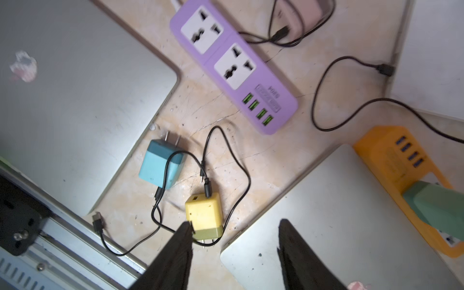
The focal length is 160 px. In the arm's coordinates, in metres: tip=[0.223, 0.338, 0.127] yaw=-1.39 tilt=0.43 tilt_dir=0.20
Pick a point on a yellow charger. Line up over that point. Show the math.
Yellow charger: at (203, 213)
Going straight down, the gripper lands at: (234, 181)
Gap right in the picture ≈ -0.037 m
Gap up in the picture ≈ -0.030 m
Picture right, in the arm's axes = (cos(yaw), sin(yaw)) = (cos(-1.39), sin(-1.39)) = (0.180, -0.984)
Picture up, in the arm's axes = (-sin(yaw), cos(yaw)) = (0.984, 0.180)
Move = gap right × picture right + gap up × picture up = -0.037 × (0.180, -0.984) + (-0.030) × (0.984, 0.180) = (-0.036, 0.031) m
Goal = tip + move = (0.223, 0.338) + (-0.036, 0.031) = (0.187, 0.369) m
Distance to move = √((-0.036)² + 0.031²) = 0.048 m
Lined up already (within 0.02 m)? 0.048 ≥ 0.02, so no
